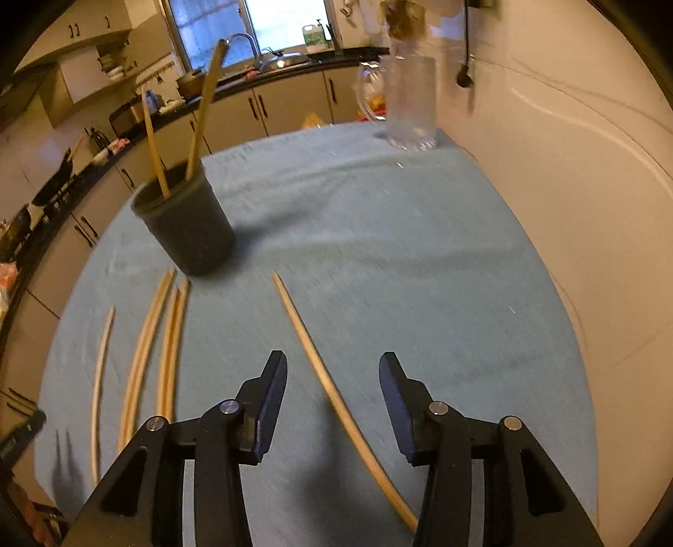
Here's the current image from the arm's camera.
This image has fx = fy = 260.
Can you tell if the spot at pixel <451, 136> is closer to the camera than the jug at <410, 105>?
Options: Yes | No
No
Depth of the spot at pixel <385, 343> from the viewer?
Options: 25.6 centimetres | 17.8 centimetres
17.8 centimetres
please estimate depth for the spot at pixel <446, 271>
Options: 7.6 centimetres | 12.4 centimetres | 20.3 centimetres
20.3 centimetres
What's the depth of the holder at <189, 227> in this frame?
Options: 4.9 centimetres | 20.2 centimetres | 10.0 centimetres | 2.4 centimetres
20.2 centimetres
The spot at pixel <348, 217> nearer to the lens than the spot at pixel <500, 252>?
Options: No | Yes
No
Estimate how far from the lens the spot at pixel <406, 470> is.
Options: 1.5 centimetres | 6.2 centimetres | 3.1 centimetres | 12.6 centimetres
12.6 centimetres
